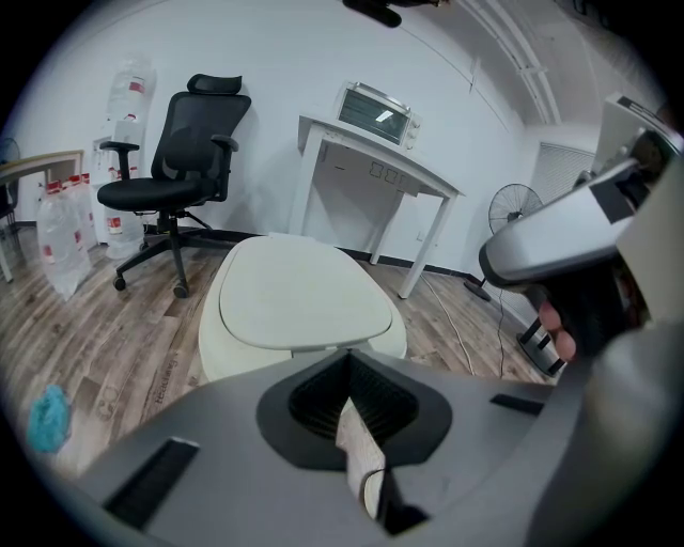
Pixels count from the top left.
The actual distance between the surface at 377,331 and the surface at 408,292 is close to 949 mm.
In terms of distance to the camera, between the surface at 378,241 and the surface at 282,223 the larger belongs to the surface at 378,241.
The surface at 377,331 and the surface at 408,292 differ in depth, and the closer of them is the surface at 377,331.
The z-distance from the camera to the surface at 302,187 is 539 mm.
Seen from the camera, the surface at 471,330 lies at a depth of 915 mm.
The Euclidean distance from the surface at 282,223 to the surface at 378,241 measures 803 mm.
distance from the surface at 448,291 to the surface at 302,187 is roughly 1551 mm
